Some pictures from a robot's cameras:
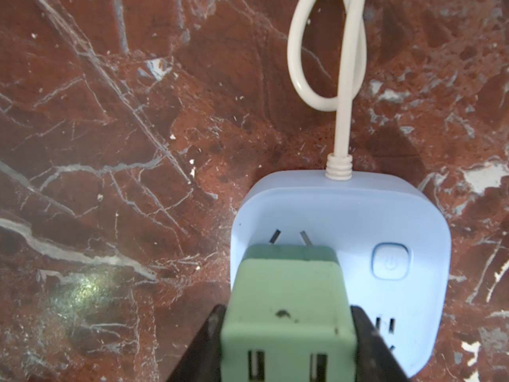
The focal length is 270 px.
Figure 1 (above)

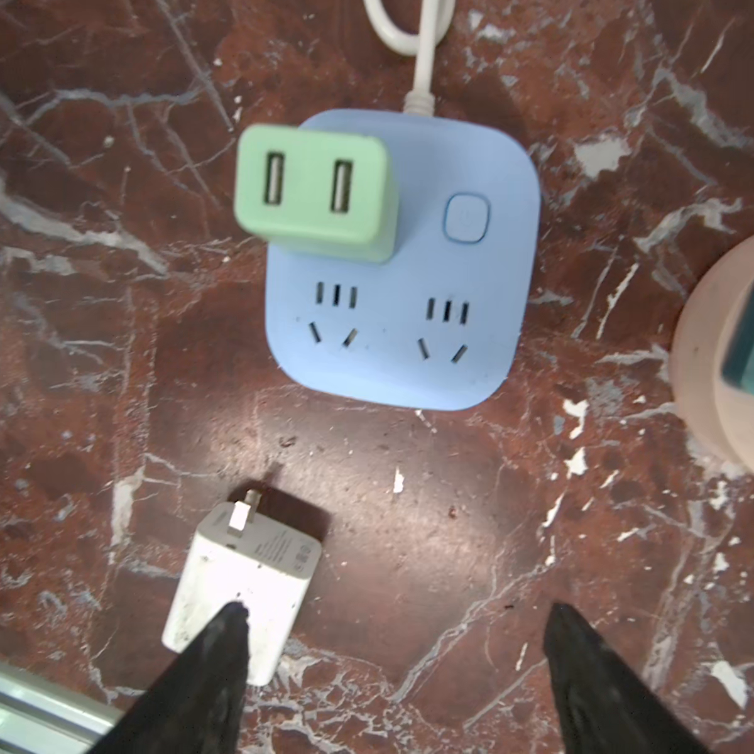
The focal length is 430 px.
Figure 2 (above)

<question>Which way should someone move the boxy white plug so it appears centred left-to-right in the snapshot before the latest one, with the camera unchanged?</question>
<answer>Left.</answer>
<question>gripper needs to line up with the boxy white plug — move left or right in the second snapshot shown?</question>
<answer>Left.</answer>
